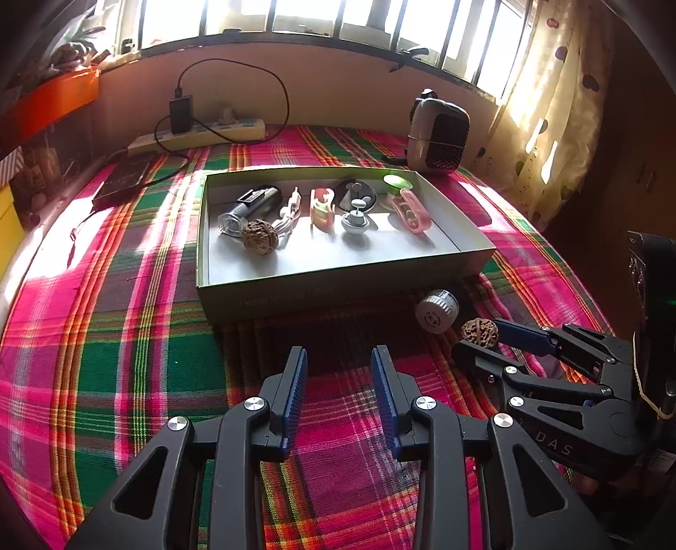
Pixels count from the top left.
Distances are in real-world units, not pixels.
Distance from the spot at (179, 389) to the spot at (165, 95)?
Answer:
Roughly 557 mm in a straight line.
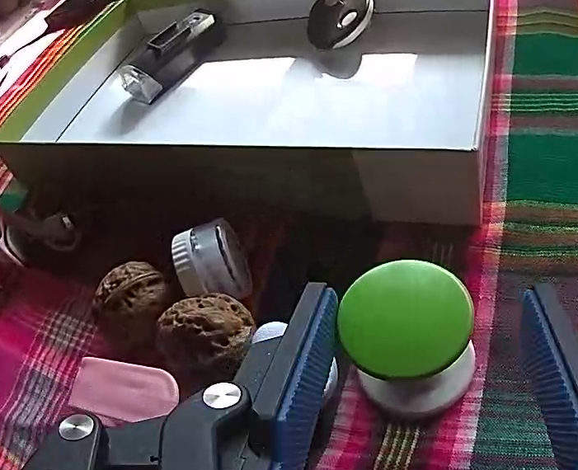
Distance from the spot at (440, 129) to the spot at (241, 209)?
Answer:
Roughly 85 mm in a straight line.
